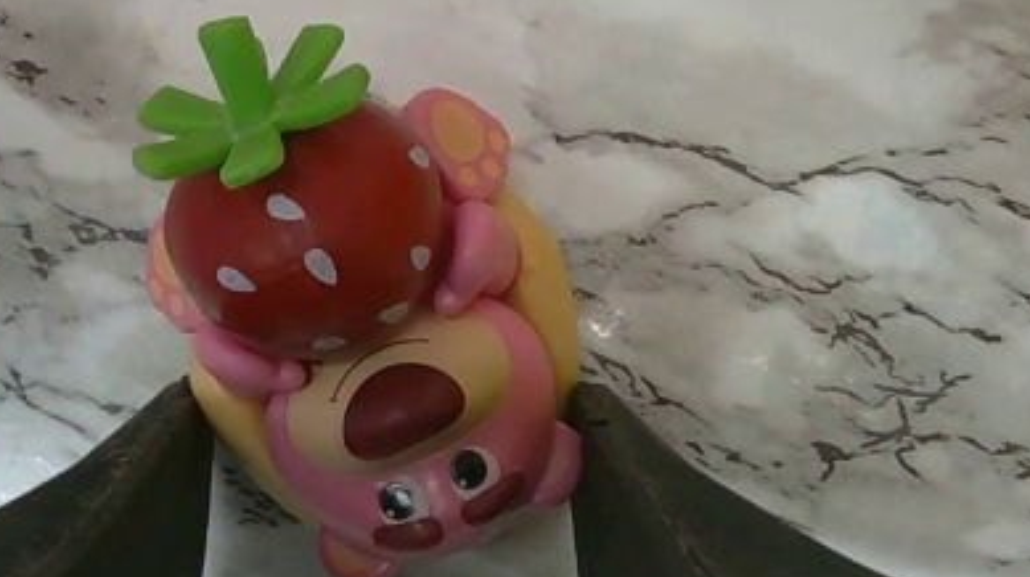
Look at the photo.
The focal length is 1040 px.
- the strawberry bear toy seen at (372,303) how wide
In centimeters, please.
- 4.6 cm
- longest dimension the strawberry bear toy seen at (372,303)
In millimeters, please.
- 68 mm
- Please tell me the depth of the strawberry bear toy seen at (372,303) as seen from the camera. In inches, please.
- 4.6 in
